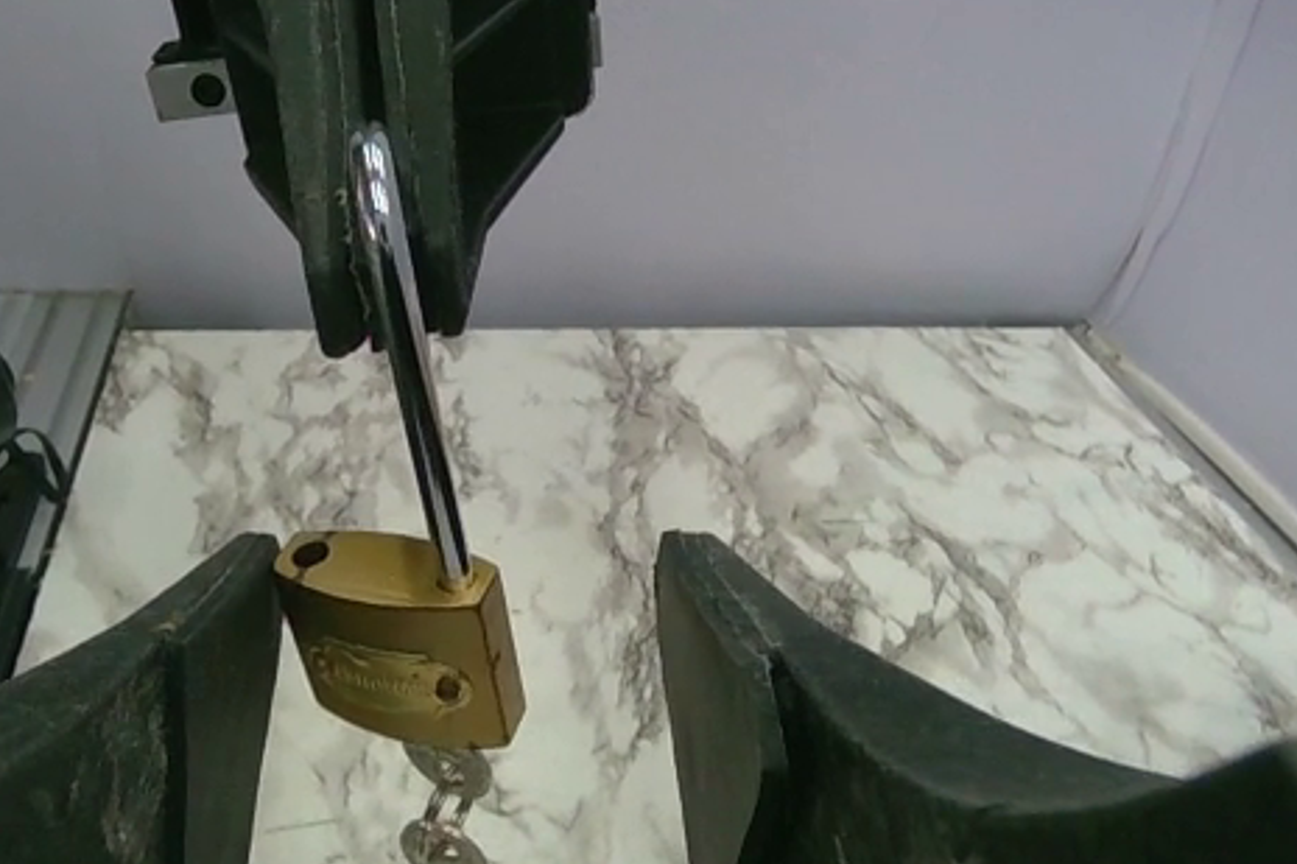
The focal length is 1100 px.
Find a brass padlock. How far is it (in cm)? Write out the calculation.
Pixel: (409, 658)
Edge pixels: (294, 640), (510, 640)
Size in the image = 510 − 294 = 216 px
Real size ≈ 2.9 cm
Depth = focal length × real size ÷ size in the image = 1100 × 2.9 ÷ 216 = 14.8 cm
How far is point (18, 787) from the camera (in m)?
0.07
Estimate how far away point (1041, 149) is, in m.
0.79
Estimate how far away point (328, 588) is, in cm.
13.7
